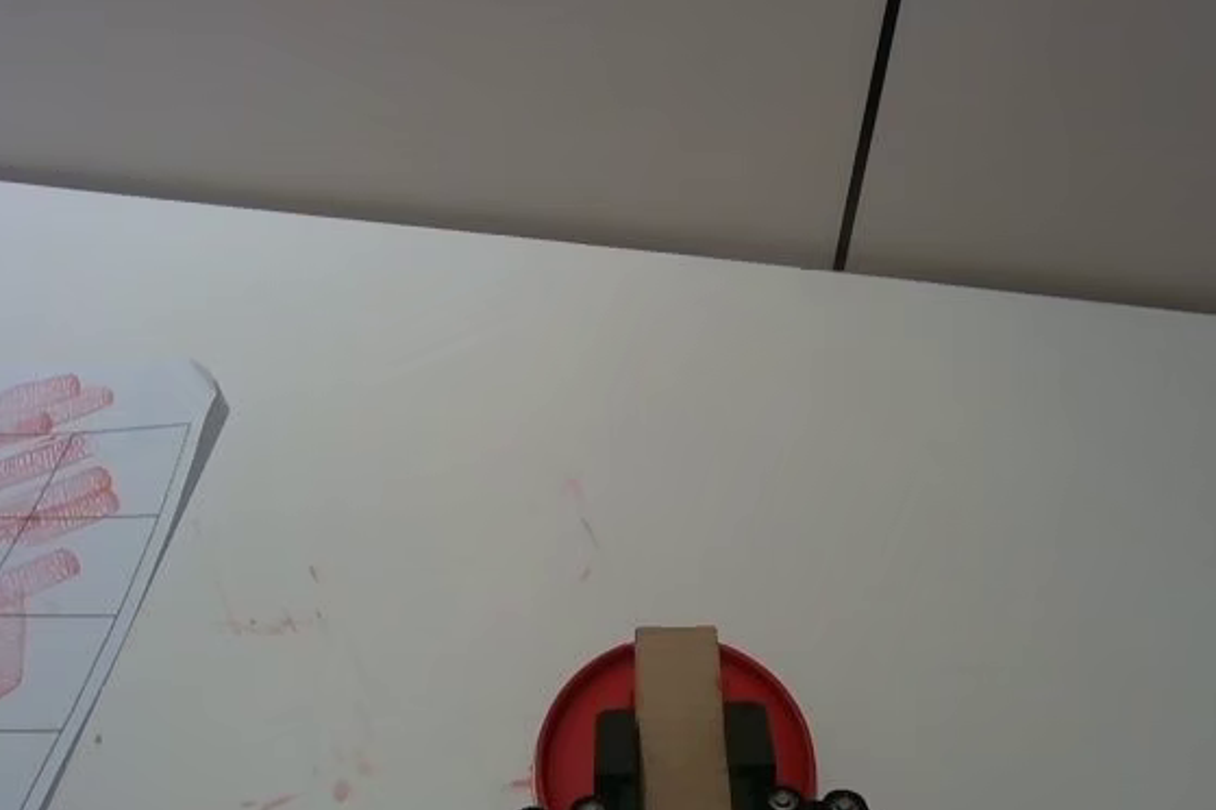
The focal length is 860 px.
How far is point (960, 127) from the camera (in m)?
0.311
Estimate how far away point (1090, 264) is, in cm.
33.9
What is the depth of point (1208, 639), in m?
0.245
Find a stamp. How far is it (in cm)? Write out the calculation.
Location: (679, 743)
Opposite edges: (640, 754), (725, 751)
Size in the image = √((725 - 640)² + (754 - 751)²) = 85 px
Physical size ≈ 1.6 cm
Distance from the camera = focal length · physical size / size in the image = 860 · 1.6 / 85 = 16.2 cm
